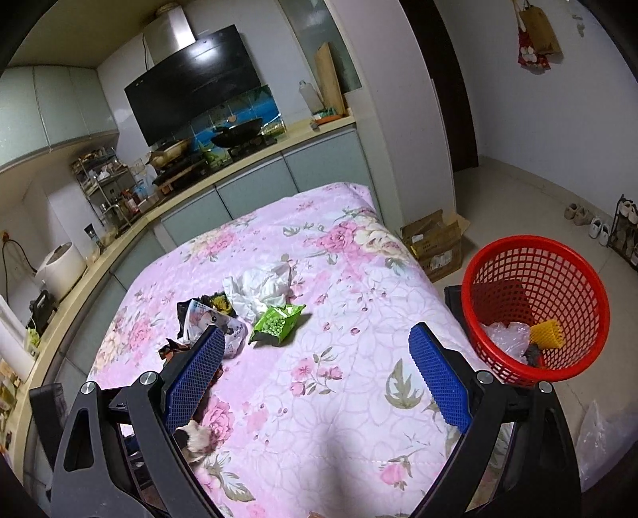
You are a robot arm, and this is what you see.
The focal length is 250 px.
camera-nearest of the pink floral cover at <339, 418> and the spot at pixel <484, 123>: the pink floral cover at <339, 418>
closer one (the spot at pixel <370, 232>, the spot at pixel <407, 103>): the spot at pixel <370, 232>
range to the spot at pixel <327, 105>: 117.5 centimeters
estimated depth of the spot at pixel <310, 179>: 116.8 centimeters
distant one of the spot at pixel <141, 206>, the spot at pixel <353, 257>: the spot at pixel <141, 206>
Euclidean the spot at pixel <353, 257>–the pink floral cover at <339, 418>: 20.3 centimeters
